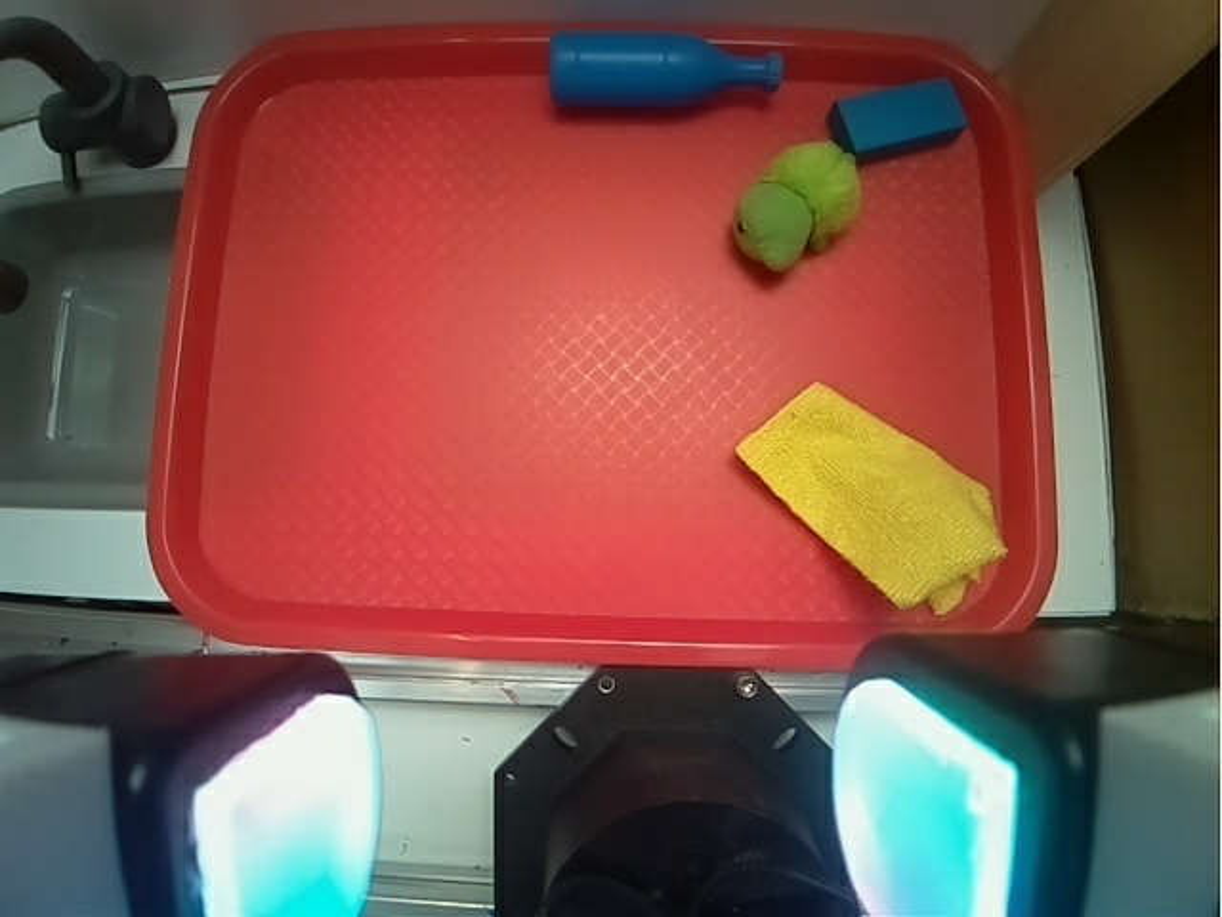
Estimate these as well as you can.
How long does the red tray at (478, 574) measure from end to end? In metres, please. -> 0.42
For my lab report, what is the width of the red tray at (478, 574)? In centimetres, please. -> 27
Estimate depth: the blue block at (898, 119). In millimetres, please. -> 294
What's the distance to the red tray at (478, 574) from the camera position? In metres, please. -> 0.29
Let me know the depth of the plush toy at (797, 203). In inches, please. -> 11
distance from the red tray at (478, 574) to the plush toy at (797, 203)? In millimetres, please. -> 226
